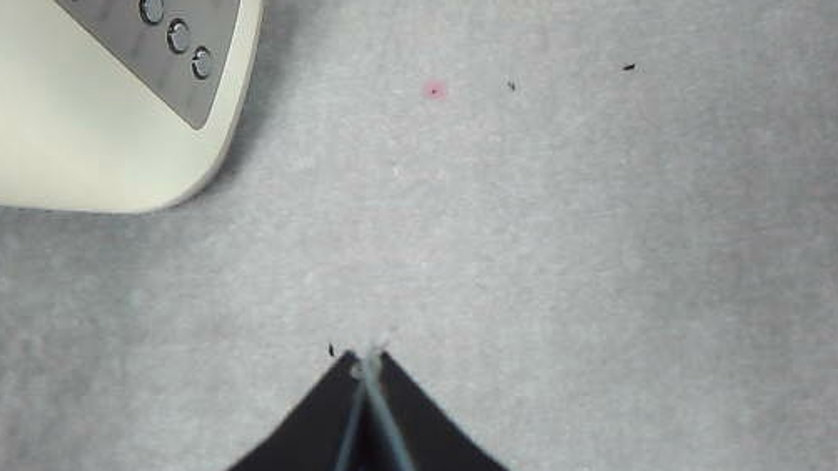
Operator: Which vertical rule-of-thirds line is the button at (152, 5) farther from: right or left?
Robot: right
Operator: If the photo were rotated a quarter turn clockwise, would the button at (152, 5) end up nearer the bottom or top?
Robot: top
